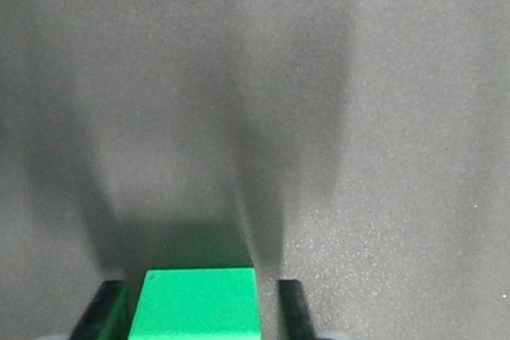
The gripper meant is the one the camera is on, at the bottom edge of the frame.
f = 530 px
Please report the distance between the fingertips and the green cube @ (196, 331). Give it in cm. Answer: 3.0 cm.
